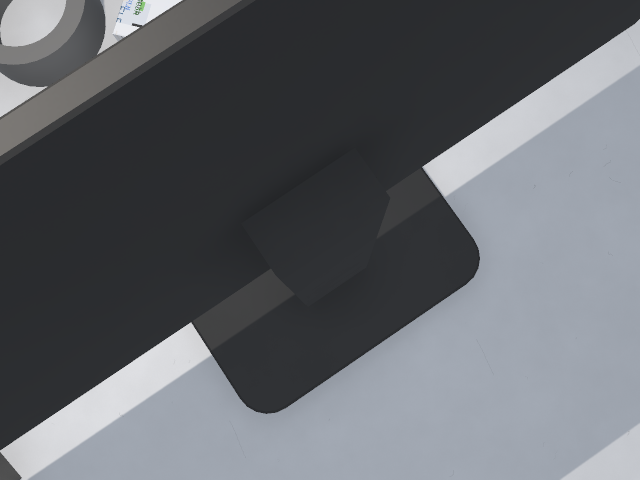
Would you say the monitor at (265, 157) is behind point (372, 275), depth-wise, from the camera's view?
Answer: No
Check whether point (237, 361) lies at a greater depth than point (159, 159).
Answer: Yes
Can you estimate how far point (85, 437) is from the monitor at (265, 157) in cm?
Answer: 40.1
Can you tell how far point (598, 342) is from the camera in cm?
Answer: 54.0
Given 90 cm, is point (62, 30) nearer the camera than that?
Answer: Yes
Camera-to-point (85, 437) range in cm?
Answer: 54.2
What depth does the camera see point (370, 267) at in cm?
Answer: 54.4
